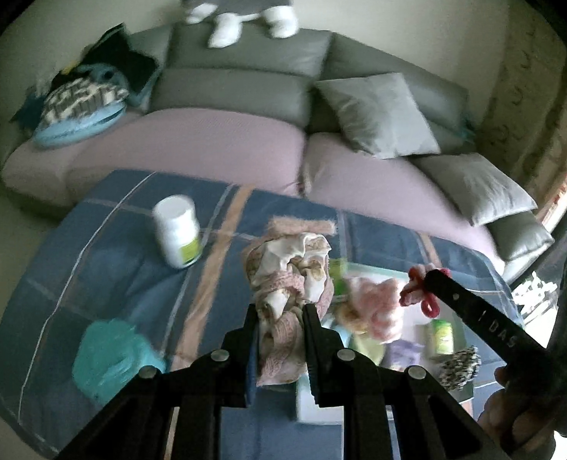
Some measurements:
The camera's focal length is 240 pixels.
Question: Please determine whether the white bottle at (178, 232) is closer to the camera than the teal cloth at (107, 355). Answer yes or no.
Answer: No.

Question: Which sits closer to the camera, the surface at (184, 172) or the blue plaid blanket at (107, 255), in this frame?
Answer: Looks like the blue plaid blanket at (107, 255).

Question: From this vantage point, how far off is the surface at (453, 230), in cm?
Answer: The depth is 56.1 cm.

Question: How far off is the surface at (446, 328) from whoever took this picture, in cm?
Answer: Maybe 29.0 cm.

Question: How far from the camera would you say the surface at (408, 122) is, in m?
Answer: Approximately 0.734 m.

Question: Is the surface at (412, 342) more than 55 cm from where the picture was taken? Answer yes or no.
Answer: No.

